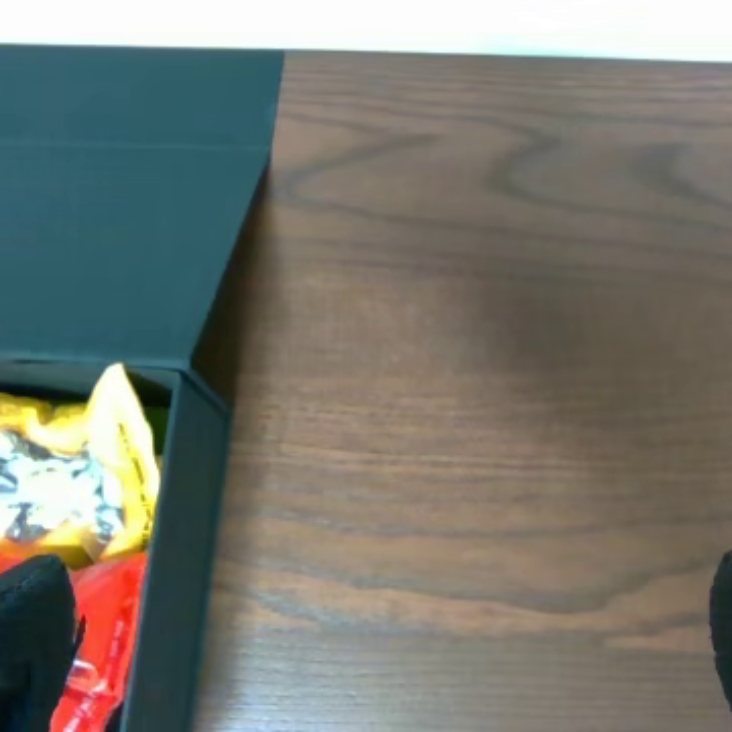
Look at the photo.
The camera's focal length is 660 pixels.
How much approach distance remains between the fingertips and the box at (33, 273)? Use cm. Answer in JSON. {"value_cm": 24}
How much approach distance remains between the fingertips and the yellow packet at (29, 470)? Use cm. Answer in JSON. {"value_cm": 18}
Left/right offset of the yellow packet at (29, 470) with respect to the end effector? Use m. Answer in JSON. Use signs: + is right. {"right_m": -0.16}
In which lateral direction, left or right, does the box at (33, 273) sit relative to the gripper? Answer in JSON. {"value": "left"}
